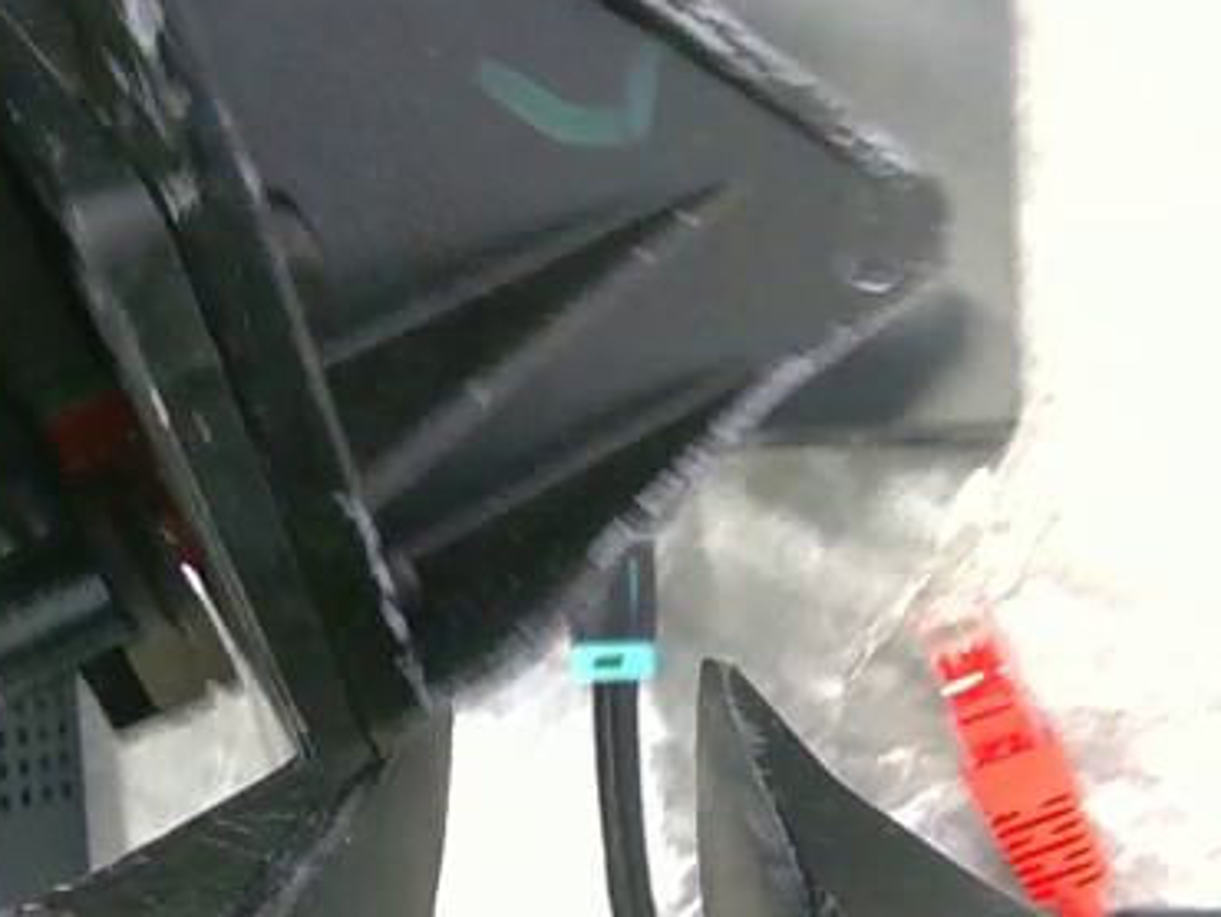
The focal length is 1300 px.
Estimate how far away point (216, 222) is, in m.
0.073
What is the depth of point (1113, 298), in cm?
18.7
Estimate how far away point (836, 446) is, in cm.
18.9
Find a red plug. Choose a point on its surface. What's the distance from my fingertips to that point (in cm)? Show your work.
Where the fingertips would meet: pixel (566, 702), depth ≈ 14.9 cm
Red plug: pixel (1018, 763), depth ≈ 17.6 cm
Ahead = object depth - fingertip depth = 17.6 - 14.9 = 2.7 cm
Right of the fingertips ≈ 6.0 cm
Down from the fingertips ≈ 1.2 cm
Total distance = √(ahead² + right² + down²) = √(2.7² + 6.0² + 1.2²) = 6.7 cm
